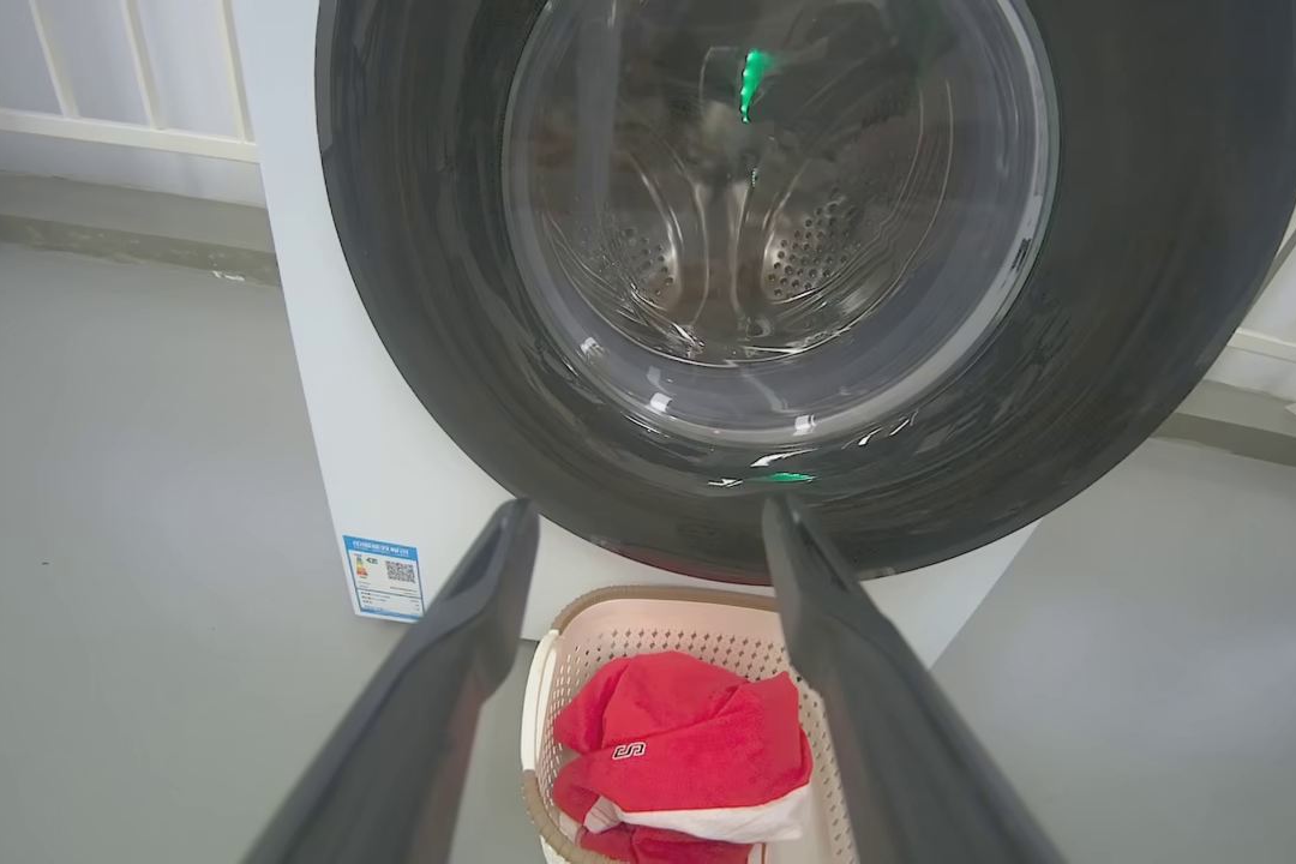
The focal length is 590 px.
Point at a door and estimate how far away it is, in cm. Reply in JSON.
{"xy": [421, 301], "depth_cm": 35.5}
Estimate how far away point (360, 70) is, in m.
0.29
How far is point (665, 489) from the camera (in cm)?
41.6
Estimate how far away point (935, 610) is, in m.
0.52
